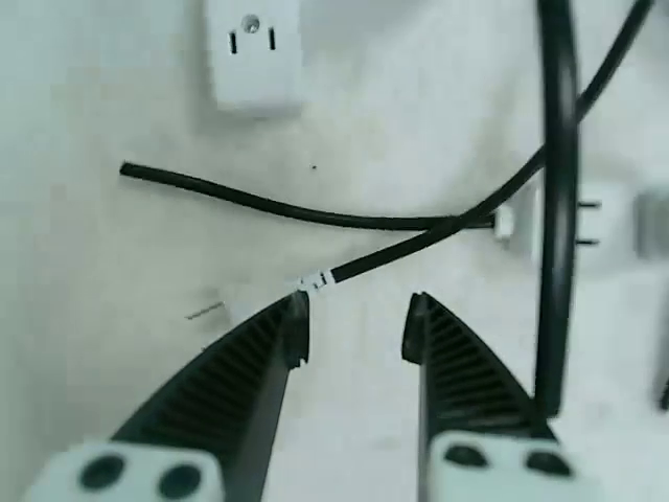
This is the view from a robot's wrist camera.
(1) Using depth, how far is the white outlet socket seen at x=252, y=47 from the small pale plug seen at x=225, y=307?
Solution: 9.0 cm
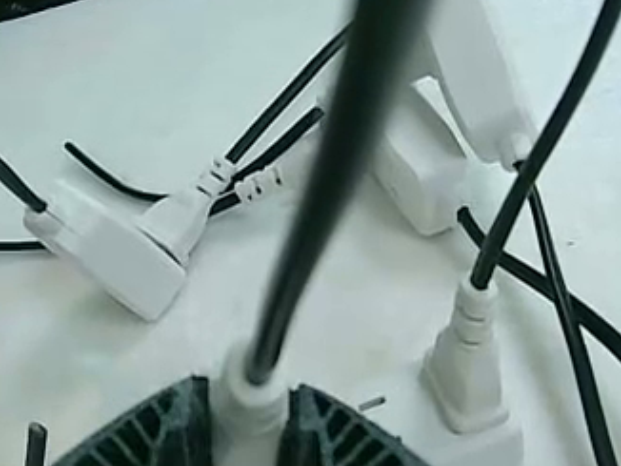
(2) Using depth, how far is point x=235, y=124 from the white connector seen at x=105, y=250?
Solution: 9.5 cm
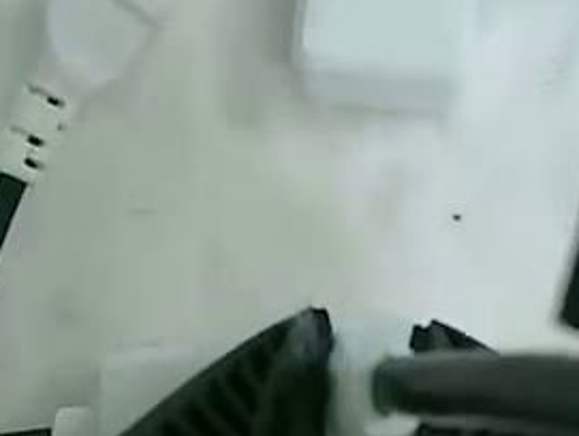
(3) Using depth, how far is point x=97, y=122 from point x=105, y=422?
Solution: 5.0 cm
